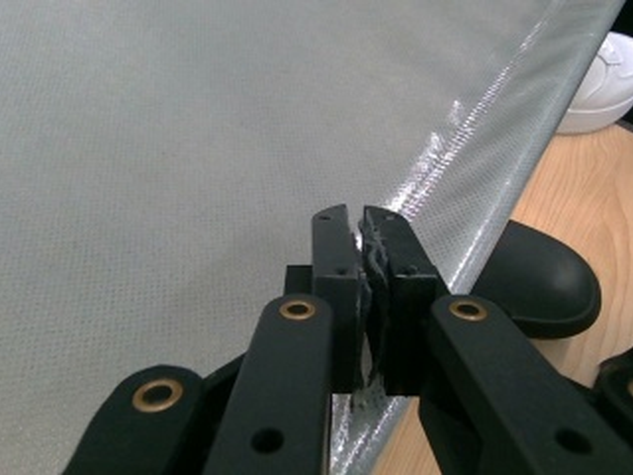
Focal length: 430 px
The distance separating the surface at (x=598, y=250) and the surface at (x=46, y=149) is roughly 41.2 cm.
The surface at (x=167, y=228) lies at roughly 14.7 cm from the camera.
The camera sees the surface at (x=244, y=299) at a depth of 14.1 cm.
Relative to the camera, the surface at (x=598, y=250) sits at a depth of 37.5 cm.
The distance between the camera and the surface at (x=459, y=202) comes out to 13.6 cm.
The surface at (x=46, y=149) appears at a camera distance of 14.9 cm.
